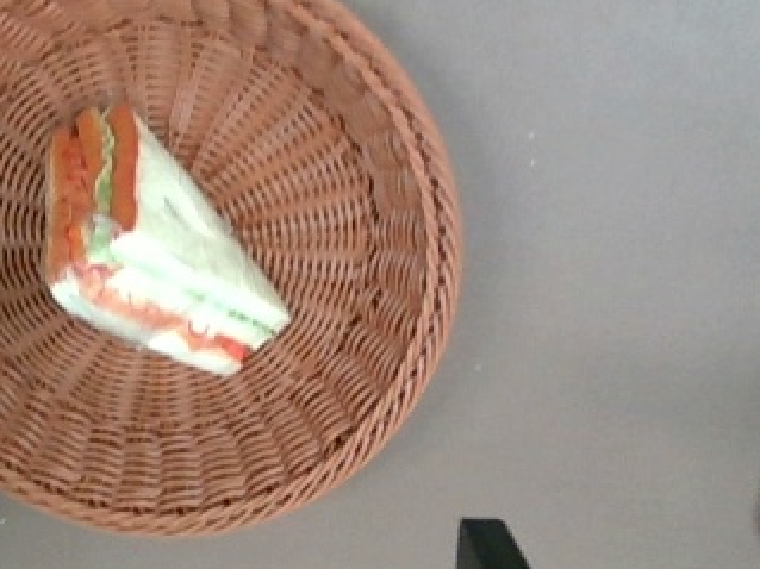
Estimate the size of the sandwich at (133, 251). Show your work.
Real size ≈ 14.1 cm
Edges: (51, 151), (232, 372)
Apparent size = √((232 - 51)² + (372 - 151)²) = 286 px
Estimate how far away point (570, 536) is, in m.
0.52
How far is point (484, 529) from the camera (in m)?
0.14
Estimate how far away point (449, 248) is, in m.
0.43
